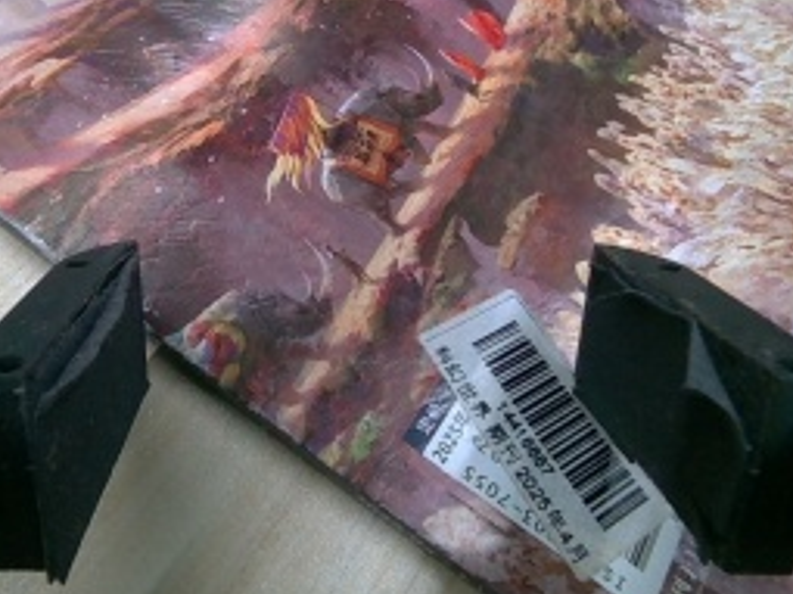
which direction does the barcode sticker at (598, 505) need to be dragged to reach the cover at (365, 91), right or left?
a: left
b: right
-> a
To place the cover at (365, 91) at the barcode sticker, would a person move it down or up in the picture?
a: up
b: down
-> b
